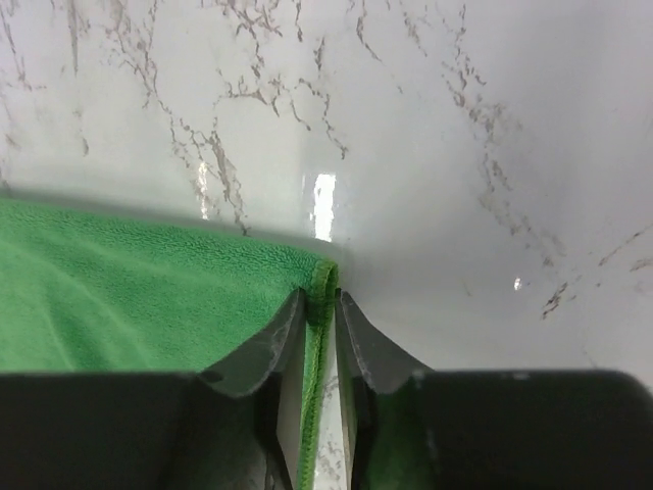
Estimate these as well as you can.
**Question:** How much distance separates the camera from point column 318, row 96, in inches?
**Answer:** 5.5 in

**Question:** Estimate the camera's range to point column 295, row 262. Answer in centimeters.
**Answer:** 15.4 cm

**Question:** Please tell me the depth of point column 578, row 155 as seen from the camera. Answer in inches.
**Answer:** 4.6 in

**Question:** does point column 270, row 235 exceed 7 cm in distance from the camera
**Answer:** yes

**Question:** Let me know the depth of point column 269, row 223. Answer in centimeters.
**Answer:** 15.9 cm

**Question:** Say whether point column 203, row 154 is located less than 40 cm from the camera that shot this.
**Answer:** yes

